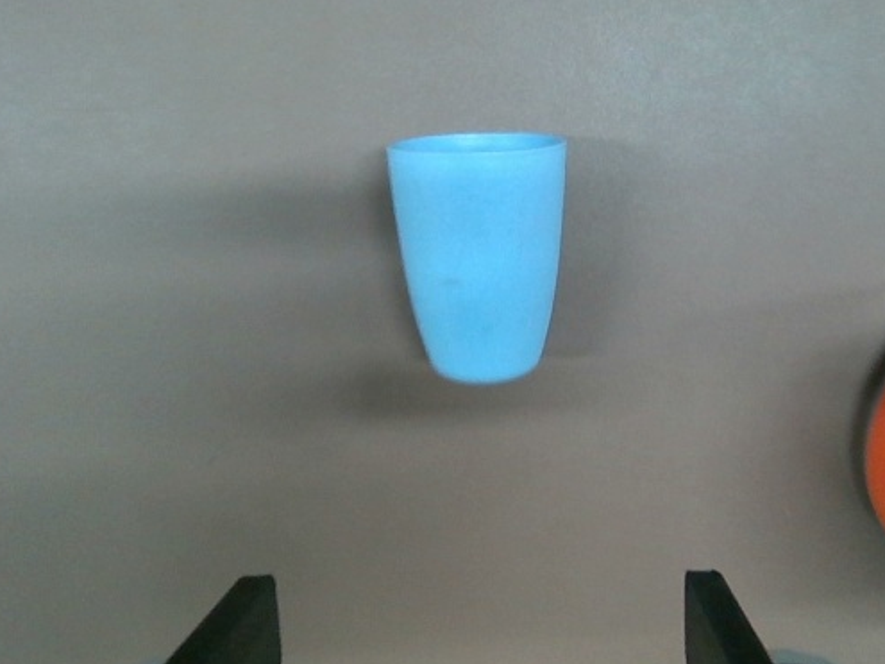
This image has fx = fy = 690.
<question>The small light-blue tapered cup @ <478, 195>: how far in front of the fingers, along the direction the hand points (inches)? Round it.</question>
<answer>5 inches or so.</answer>
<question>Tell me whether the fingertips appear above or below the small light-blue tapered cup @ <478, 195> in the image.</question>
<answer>In the image, the fingertips are below the small light-blue tapered cup @ <478, 195>.</answer>
